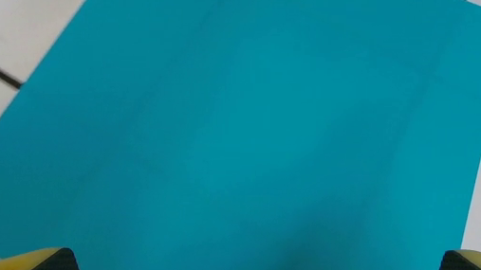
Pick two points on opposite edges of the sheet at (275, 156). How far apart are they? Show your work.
True span ≈ 18.8 cm
Endpoints: (37, 68), (464, 227)
Span in pixels = sqrt((464 - 37)^2 + (227 - 68)^2) = 456 px
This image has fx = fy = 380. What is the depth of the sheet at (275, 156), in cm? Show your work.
Distance = focal length * true span / span in pixels = 380 * 18.8 / 456 = 15.7 cm
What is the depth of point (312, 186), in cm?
15.0
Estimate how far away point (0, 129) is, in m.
0.150
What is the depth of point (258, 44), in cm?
17.0
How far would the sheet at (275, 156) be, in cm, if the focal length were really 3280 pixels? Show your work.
Distance = focal length * true span / span in pixels = 3280 * 18.8 / 456 = 135.2 cm
